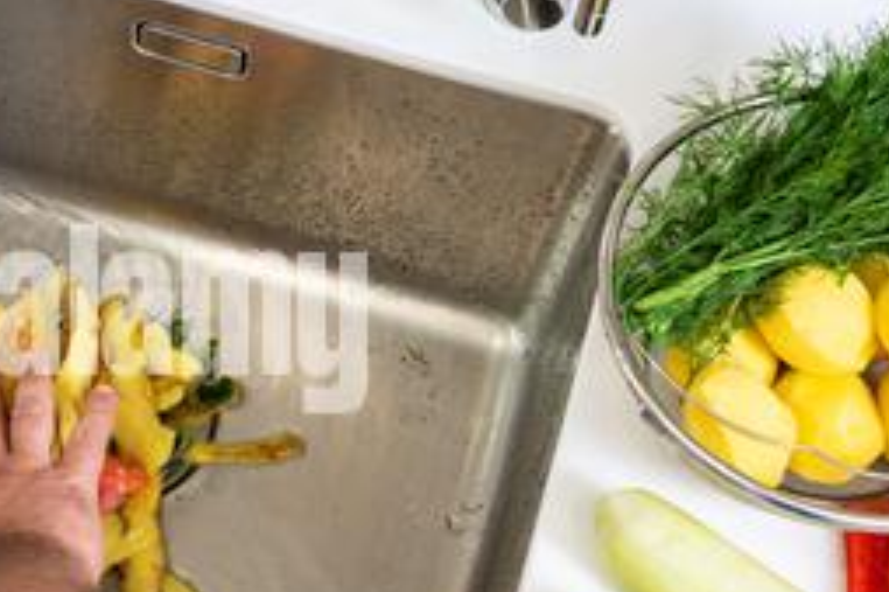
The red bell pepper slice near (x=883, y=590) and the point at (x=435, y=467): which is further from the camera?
Probably the point at (x=435, y=467).
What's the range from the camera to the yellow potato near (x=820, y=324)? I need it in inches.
It's about 42.2 inches away.
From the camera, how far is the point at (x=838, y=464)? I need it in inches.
Around 42.4 inches.
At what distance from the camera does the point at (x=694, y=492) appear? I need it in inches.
Approximately 44.4 inches.
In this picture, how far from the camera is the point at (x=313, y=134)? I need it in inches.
Close to 52.6 inches.
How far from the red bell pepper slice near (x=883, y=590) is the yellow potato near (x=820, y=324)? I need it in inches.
That's roughly 4.8 inches.
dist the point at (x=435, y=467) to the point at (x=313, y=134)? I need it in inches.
My estimate is 7.5 inches.
